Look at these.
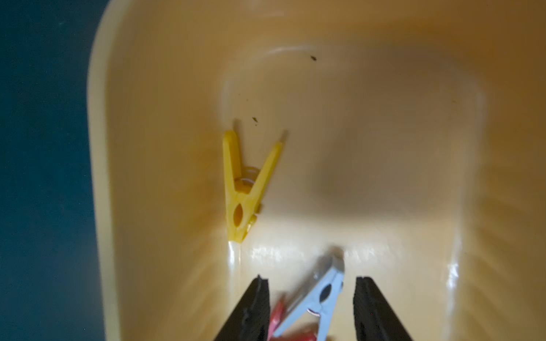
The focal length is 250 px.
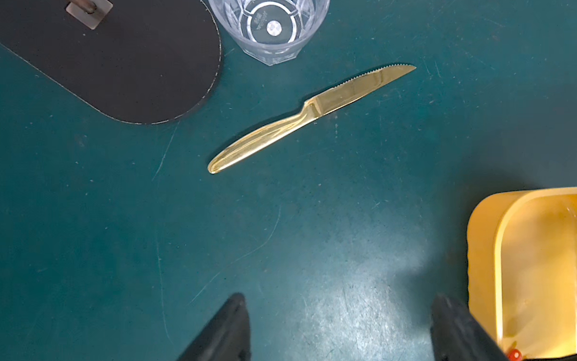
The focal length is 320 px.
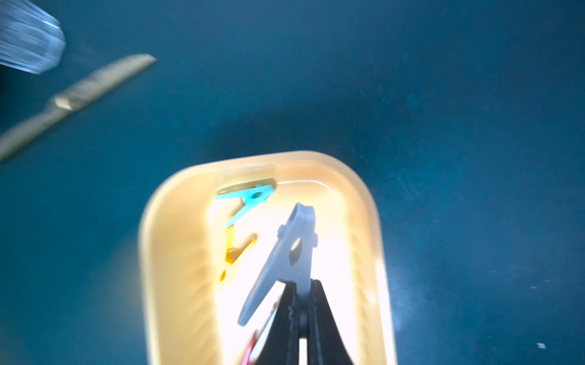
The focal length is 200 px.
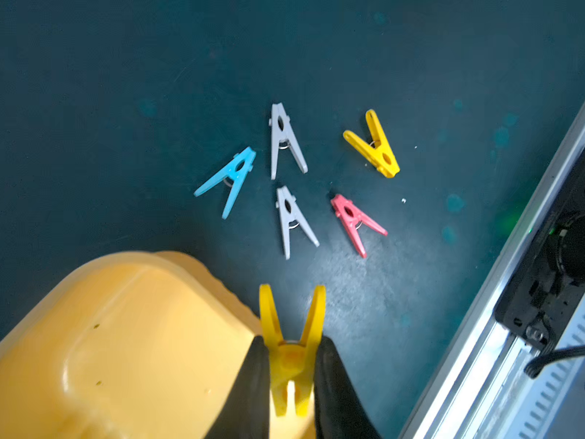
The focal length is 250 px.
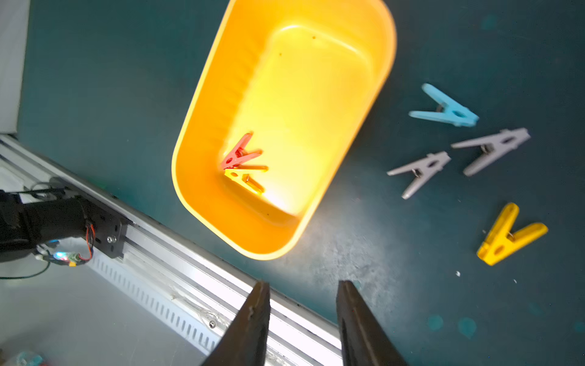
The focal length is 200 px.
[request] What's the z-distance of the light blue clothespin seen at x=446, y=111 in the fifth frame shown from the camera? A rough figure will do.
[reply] 21 centimeters
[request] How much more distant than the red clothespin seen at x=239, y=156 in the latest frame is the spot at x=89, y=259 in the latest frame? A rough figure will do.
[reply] 8 centimeters
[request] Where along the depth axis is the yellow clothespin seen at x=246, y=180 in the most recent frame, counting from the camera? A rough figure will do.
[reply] 27 centimeters
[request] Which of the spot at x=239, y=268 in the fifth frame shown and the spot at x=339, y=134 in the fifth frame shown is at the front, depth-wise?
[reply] the spot at x=339, y=134 in the fifth frame shown
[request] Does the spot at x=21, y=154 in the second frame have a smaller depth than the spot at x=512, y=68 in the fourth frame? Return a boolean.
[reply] false
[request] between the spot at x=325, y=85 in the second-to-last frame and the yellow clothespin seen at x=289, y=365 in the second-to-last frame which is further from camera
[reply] the spot at x=325, y=85 in the second-to-last frame
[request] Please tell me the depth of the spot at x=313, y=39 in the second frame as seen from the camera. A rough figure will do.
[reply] 30 centimeters
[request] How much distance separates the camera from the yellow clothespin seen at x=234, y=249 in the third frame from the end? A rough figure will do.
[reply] 21 centimeters
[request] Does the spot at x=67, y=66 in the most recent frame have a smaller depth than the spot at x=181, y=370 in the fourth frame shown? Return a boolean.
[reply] false
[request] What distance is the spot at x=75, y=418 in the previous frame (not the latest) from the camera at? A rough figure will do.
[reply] 19 centimeters
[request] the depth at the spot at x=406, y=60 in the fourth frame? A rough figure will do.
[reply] 21 centimeters
